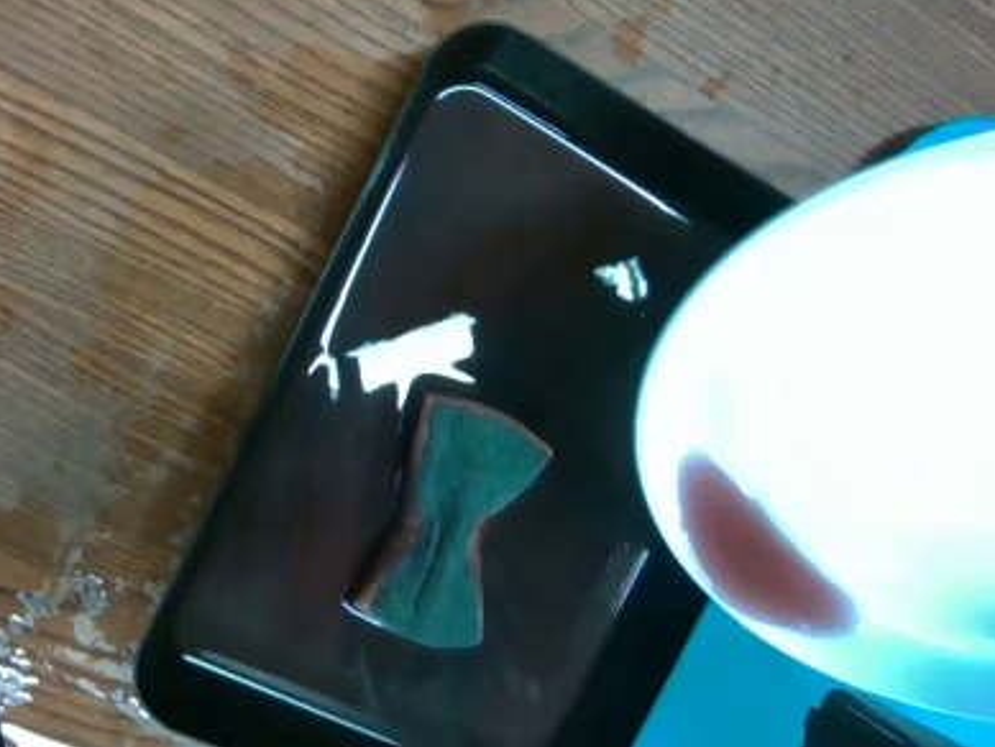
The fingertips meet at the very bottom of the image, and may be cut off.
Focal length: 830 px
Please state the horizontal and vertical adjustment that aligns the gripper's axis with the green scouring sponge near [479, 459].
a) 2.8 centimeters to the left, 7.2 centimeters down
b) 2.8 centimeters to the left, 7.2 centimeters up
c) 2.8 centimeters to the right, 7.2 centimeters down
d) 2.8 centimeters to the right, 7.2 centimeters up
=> c) 2.8 centimeters to the right, 7.2 centimeters down
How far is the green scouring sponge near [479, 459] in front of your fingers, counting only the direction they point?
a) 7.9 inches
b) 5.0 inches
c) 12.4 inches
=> a) 7.9 inches
